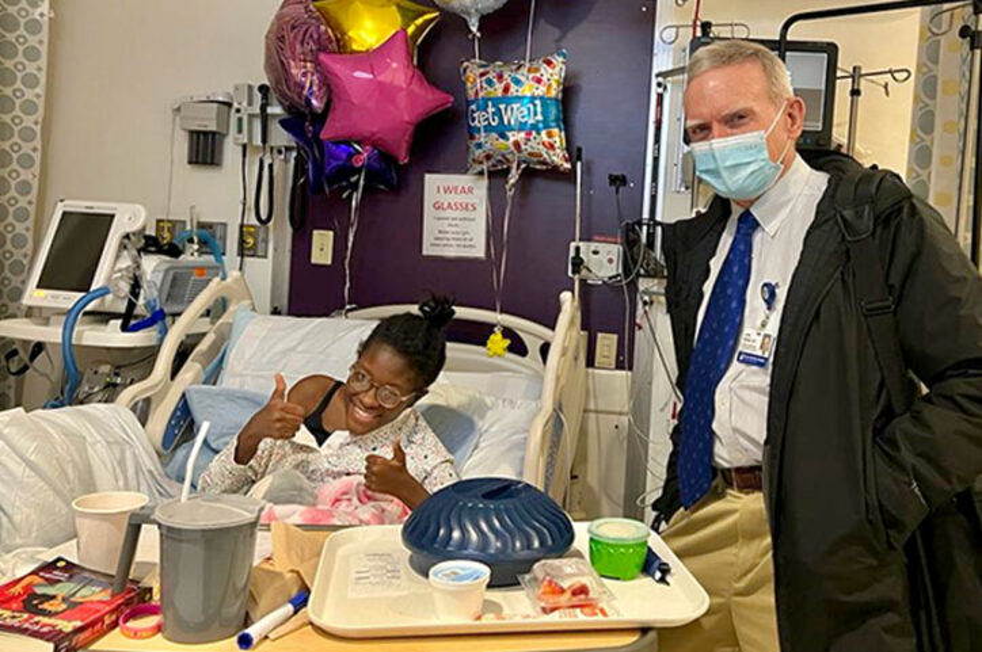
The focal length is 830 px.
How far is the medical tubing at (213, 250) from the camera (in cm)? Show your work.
Opposite edges: (178, 235), (227, 274)
True size ≈ 22.4 cm
Apparent size = sqrt((227 - 178)^2 + (274 - 235)^2) = 63 px
Distance = focal length * true size / apparent size = 830 * 22.4 / 63 = 295.1 cm
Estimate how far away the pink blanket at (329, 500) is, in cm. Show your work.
Opposite edges: (262, 511), (410, 511)
True size ≈ 29.6 cm
Apparent size = 410 - 262 = 148 px
Distance = focal length * true size / apparent size = 830 * 29.6 / 148 = 166.0 cm
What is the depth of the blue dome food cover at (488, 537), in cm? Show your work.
Opposite edges: (401, 531), (574, 531)
True size ≈ 22.9 cm
Apparent size = 574 - 401 = 173 px
Distance = focal length * true size / apparent size = 830 * 22.9 / 173 = 109.9 cm
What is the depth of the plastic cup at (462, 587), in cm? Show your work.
Opposite edges: (427, 580), (489, 580)
True size ≈ 7.3 cm
Apparent size = 489 - 427 = 62 px
Distance = focal length * true size / apparent size = 830 * 7.3 / 62 = 97.7 cm
